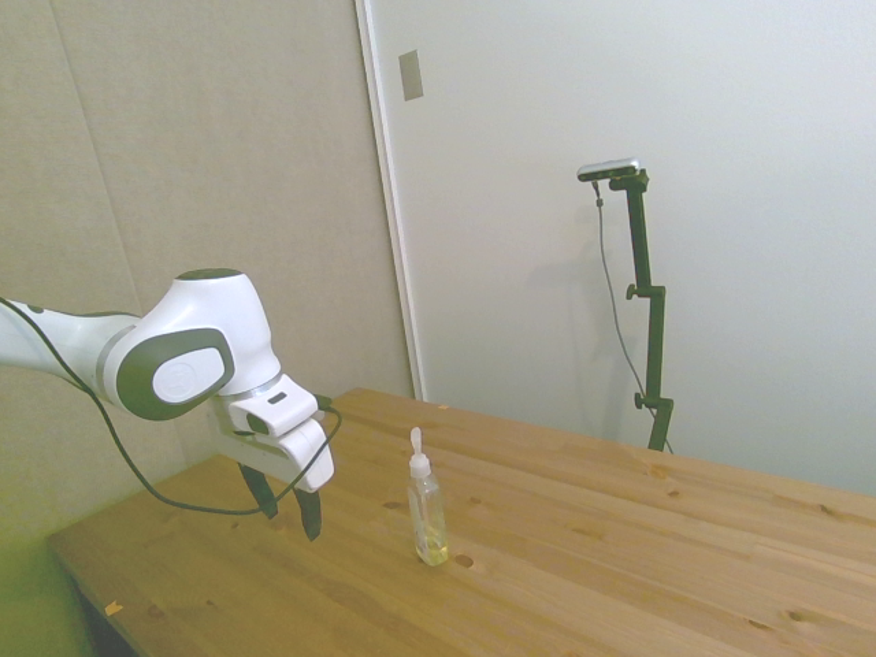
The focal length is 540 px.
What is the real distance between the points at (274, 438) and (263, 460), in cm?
7.4
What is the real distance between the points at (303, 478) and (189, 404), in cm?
15.1
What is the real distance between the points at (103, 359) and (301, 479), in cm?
23.6
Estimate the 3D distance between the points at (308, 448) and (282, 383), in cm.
8.4
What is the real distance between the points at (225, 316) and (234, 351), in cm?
3.7
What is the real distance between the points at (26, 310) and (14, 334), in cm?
2.6
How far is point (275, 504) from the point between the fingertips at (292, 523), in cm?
4.2
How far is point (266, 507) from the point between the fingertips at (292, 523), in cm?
4.4
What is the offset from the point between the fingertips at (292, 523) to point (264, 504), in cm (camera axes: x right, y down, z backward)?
-3.9, -2.2, -1.1
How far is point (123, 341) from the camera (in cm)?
51.3
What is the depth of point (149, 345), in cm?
50.2
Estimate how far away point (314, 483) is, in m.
0.597
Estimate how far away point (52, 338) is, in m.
0.536
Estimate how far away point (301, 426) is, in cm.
59.8
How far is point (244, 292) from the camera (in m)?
0.575
